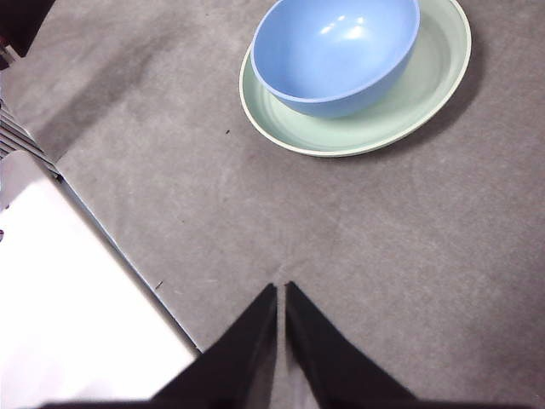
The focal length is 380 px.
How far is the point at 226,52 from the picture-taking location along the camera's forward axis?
16.80 inches

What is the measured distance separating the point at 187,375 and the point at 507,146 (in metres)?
0.292

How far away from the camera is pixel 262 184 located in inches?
13.46

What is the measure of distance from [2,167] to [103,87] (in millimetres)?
156

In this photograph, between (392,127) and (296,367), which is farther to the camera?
(392,127)

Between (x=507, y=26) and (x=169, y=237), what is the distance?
1.135ft

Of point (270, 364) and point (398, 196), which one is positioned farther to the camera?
point (398, 196)

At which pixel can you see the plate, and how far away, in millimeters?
(426, 81), 319 millimeters

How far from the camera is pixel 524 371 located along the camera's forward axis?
22.9cm

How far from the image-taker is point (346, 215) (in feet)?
0.999

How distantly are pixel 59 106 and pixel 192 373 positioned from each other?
1.667 feet

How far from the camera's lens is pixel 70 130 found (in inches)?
17.96

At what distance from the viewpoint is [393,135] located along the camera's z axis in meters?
0.292

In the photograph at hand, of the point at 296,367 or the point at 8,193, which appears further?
the point at 8,193

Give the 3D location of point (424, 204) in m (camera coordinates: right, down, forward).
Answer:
(0.108, 0.001, 0.287)

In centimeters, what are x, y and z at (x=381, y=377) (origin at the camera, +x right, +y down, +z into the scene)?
(1.9, 3.3, 7.2)

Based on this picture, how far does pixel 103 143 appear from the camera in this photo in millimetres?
429

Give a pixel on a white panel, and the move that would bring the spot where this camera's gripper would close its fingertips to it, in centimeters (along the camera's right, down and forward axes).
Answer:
(69, 290), offset (-19.6, 5.2, 23.6)

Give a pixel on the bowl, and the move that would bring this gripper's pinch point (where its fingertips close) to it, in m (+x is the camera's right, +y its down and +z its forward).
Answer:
(336, 51), offset (0.054, -0.175, 0.245)

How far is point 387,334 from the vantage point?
10.28 inches
